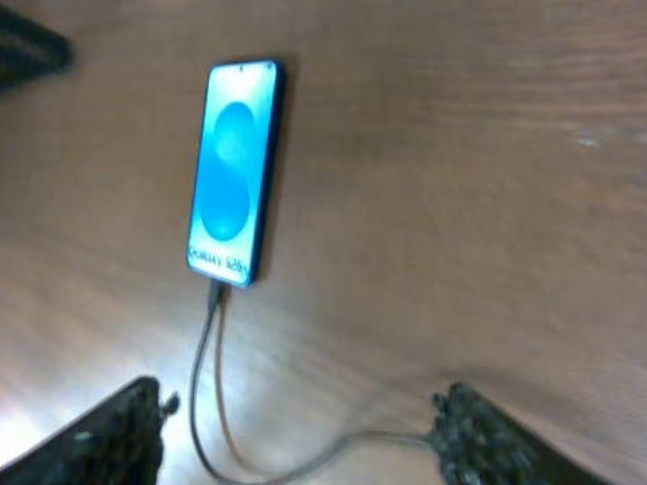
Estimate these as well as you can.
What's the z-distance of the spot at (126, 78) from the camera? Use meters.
Depth: 0.417 meters.

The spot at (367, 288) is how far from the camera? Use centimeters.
About 26.4 centimeters from the camera.

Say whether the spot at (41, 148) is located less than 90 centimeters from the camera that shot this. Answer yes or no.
yes

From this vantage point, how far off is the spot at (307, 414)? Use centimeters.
The depth is 28.8 centimeters.

